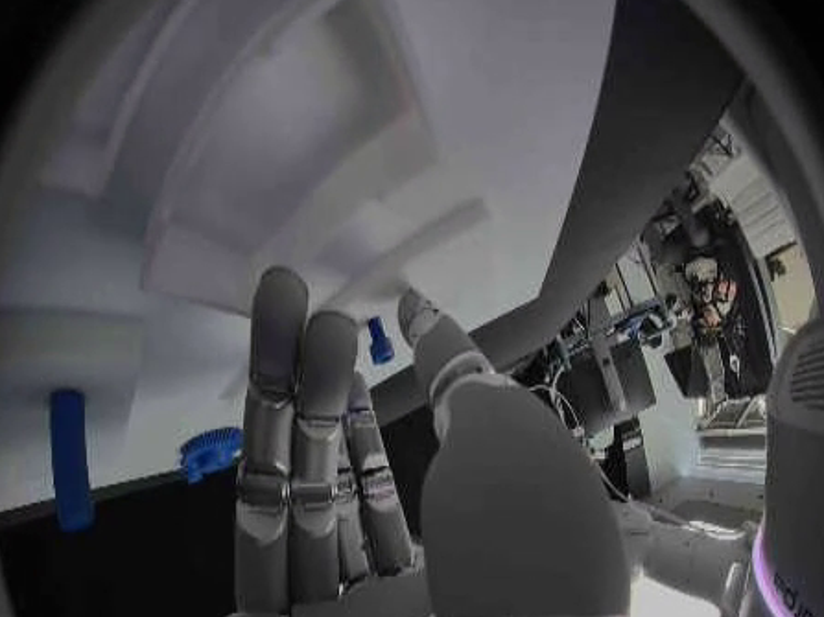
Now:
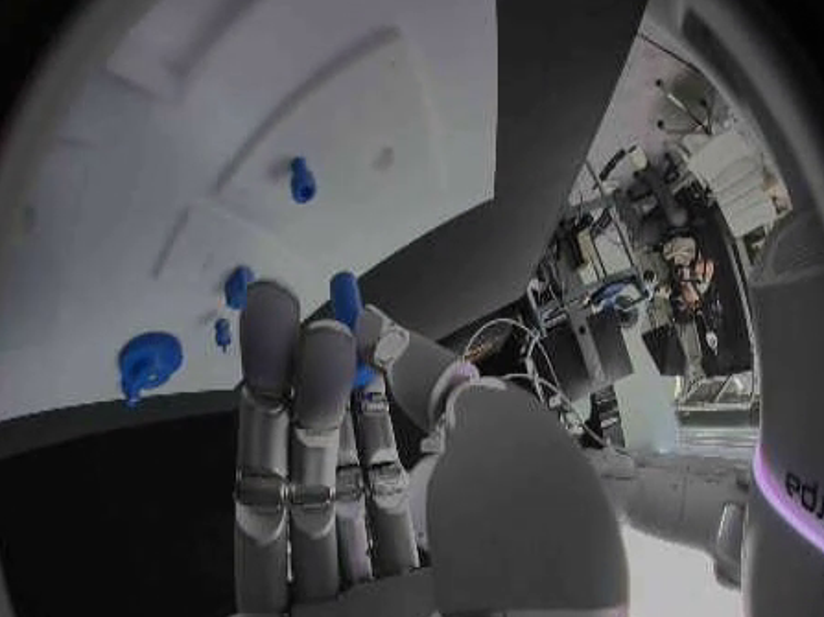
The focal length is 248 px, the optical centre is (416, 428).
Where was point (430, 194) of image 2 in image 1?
[484, 304]
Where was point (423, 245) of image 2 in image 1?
[469, 333]
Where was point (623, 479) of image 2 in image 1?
[641, 534]
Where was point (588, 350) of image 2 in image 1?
[612, 381]
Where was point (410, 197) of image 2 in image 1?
[466, 310]
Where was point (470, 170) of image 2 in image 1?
[523, 282]
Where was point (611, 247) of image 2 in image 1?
[633, 269]
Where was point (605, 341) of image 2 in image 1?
[628, 372]
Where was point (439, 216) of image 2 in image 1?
[488, 314]
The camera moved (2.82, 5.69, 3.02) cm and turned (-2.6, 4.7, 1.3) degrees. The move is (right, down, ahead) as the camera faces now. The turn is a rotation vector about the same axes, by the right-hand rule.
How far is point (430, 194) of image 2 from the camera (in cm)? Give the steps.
Same point in image 1: (484, 304)
Lens distortion: too large to triangulate
Depth by eye ≈ 16.7 cm
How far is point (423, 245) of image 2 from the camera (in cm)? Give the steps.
Same point in image 1: (469, 333)
Lens distortion: too large to triangulate
Depth by eye ≈ 23.7 cm
